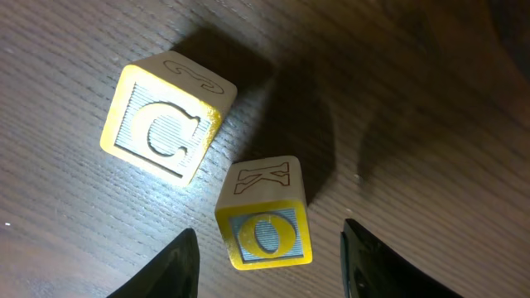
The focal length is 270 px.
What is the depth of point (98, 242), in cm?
14.1
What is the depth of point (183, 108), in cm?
7.5
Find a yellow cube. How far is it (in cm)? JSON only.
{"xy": [174, 98], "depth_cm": 7.4}
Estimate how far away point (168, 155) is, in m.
0.081
